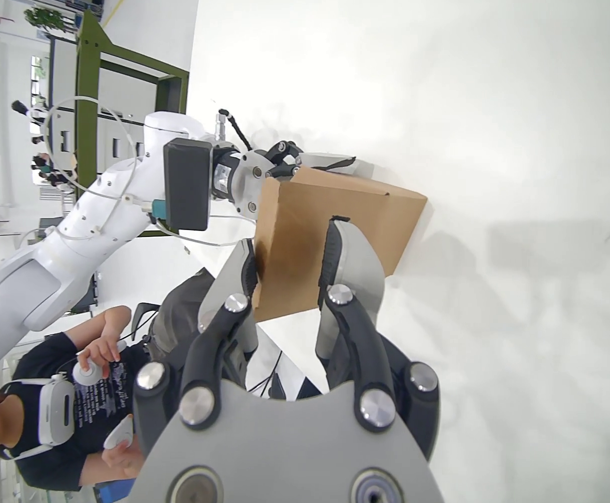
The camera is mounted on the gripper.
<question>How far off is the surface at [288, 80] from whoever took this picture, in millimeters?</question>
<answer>About 295 mm from the camera.</answer>
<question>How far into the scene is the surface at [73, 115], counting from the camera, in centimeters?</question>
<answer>The depth is 121.2 cm.</answer>
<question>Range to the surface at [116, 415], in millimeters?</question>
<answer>I'd say 626 mm.</answer>
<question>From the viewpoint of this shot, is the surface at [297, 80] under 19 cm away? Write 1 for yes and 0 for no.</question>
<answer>0</answer>
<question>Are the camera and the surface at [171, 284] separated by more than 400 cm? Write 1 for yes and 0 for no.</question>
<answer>0</answer>
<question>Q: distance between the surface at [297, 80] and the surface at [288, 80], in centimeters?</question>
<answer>1.8 cm or so.</answer>
